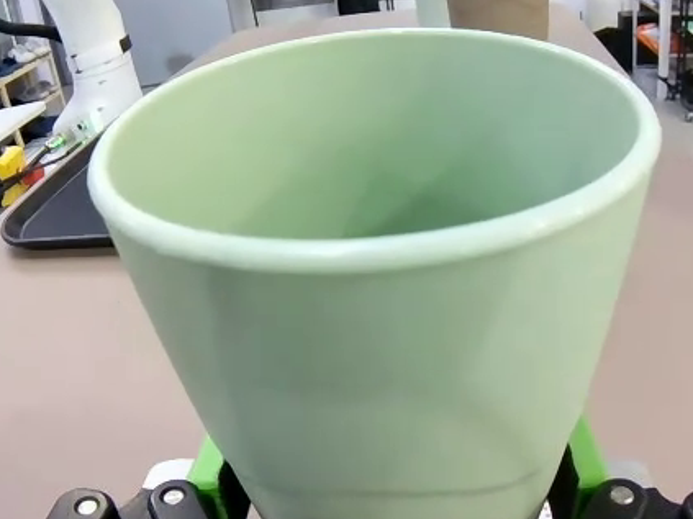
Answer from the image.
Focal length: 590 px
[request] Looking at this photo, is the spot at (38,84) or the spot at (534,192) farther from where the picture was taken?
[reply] The spot at (38,84) is further away.
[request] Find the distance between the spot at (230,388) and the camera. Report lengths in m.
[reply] That's 0.073 m.
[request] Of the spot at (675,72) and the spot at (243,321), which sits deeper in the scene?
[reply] The spot at (675,72) is further.
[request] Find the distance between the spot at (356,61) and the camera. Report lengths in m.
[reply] 0.114 m.
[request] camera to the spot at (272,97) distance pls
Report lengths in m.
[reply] Around 0.113 m.
